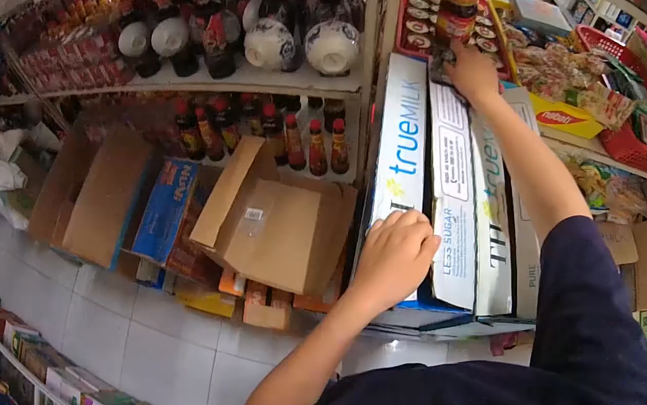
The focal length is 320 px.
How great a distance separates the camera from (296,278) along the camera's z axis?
2.648 feet

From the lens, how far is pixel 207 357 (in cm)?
120.0

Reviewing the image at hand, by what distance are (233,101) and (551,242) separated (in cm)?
100.2

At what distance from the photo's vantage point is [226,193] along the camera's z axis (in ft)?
2.267

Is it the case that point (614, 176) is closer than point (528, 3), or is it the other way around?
point (528, 3)

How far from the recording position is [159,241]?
0.710 m

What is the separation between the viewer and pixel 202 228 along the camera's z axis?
0.662 meters

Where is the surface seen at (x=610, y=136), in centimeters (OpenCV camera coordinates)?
(68.9, -15.8, 51.7)

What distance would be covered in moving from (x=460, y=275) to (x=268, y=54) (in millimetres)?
507

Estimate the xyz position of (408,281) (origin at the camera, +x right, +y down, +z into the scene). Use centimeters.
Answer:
(8.2, 7.7, 29.4)

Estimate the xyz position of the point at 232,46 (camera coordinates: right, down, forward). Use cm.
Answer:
(-20.6, -33.9, 61.9)

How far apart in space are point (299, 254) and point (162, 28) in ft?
2.123

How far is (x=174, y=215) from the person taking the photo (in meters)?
0.734

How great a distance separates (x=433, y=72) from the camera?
17.53 inches

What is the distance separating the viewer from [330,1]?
0.494 m

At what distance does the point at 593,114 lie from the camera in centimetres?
47.5

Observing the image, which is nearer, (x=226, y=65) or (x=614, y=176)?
(x=226, y=65)

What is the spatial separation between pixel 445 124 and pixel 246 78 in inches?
18.74

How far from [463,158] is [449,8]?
1.114 ft

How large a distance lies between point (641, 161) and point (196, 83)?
1151mm
